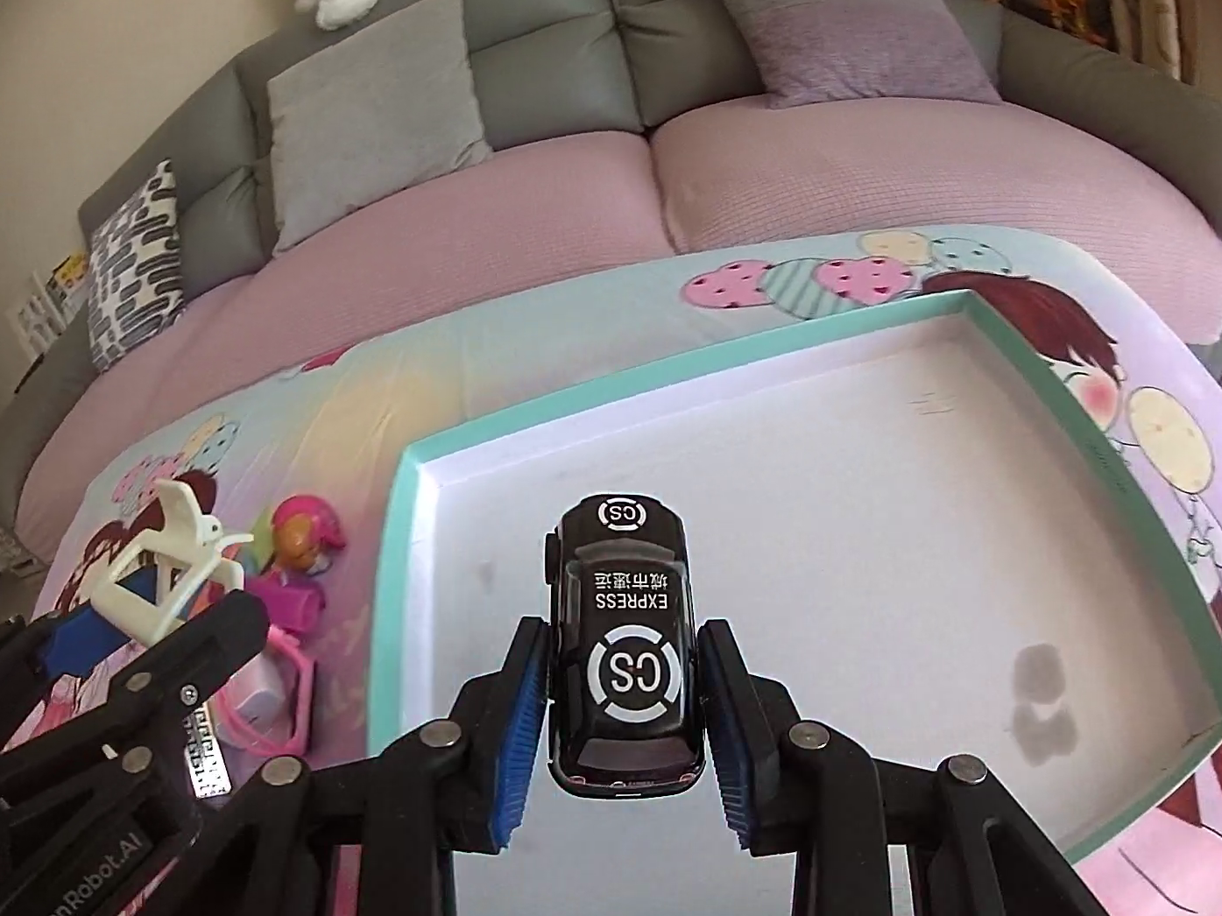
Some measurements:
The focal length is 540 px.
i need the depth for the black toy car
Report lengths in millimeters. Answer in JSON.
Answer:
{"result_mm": 93}
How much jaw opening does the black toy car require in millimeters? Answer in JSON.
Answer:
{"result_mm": 29}
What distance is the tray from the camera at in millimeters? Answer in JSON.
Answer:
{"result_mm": 180}
